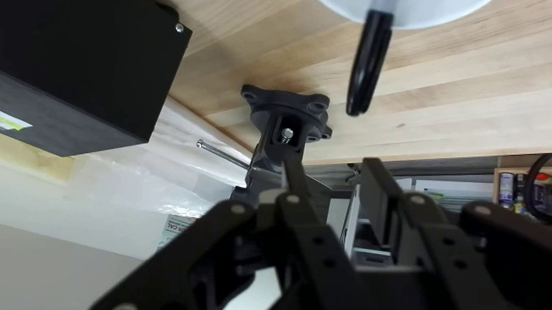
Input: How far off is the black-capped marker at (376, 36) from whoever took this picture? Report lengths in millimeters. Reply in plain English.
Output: Roughly 187 mm.
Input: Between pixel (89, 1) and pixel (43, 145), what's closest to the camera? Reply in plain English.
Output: Pixel (89, 1) is closer.
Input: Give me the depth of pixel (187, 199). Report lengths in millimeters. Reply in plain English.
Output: I'd say 867 mm.
